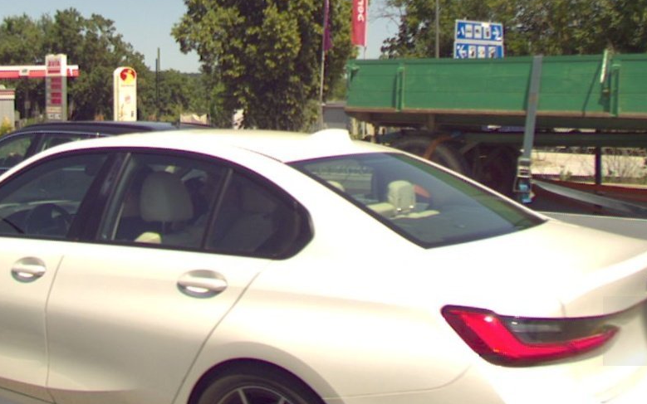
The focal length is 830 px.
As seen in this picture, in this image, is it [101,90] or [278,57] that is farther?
[101,90]

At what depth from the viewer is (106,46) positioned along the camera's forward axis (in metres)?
76.3

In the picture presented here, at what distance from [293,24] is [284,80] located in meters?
2.59

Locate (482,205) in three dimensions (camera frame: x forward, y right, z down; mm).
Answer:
(2685, 467, 3)

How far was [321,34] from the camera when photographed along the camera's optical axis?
34656 millimetres

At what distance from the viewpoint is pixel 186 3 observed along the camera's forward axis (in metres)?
35.7

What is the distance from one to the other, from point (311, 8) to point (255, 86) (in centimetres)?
395

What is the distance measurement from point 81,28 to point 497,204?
77.0 metres

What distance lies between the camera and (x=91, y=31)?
244ft

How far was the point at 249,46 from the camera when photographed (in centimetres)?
3435

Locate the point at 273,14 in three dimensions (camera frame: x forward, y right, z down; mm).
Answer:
(33448, -1994, -7392)

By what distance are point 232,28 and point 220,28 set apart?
995 millimetres

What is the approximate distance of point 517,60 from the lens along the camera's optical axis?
5.62 meters

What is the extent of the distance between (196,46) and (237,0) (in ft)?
13.7

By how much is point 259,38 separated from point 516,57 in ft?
96.1

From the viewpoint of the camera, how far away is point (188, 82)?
76.3 metres

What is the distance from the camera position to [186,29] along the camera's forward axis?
35.4 metres

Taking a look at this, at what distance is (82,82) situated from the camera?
7469 centimetres

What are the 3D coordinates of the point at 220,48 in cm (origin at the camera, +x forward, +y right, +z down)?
(3488, -435, -632)

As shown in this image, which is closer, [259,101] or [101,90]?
[259,101]
